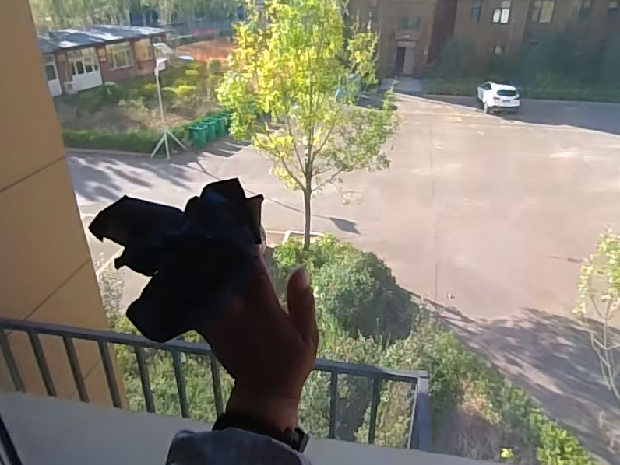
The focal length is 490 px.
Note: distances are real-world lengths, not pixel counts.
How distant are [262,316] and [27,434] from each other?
653 millimetres

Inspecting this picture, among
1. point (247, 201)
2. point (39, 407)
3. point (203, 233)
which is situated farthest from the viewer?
point (39, 407)

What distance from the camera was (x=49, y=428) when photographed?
32.87 inches

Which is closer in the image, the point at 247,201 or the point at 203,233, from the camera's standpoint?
the point at 203,233

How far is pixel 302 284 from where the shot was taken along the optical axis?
39.2 centimetres

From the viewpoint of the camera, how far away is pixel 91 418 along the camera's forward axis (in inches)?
35.41

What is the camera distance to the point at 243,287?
1.203 feet

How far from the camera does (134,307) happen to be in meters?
0.299

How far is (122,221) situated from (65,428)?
2.154ft

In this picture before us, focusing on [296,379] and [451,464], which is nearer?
[296,379]

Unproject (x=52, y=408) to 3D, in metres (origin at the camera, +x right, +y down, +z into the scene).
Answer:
(-0.443, 0.304, 0.842)

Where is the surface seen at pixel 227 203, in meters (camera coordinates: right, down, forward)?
(-0.058, -0.020, 0.348)

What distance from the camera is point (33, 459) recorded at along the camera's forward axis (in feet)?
2.651

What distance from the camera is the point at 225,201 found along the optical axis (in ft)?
1.141

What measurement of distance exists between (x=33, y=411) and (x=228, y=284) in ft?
2.179

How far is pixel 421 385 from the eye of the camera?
1.331 m

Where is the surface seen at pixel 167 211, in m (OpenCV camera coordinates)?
(-0.108, -0.015, 0.374)

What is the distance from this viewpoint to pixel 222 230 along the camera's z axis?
329 millimetres

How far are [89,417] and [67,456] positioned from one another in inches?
2.78

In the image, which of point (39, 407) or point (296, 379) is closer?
point (296, 379)

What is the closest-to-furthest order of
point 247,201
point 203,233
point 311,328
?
point 203,233, point 247,201, point 311,328

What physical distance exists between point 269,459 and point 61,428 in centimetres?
66.5

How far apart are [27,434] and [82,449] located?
11.6cm
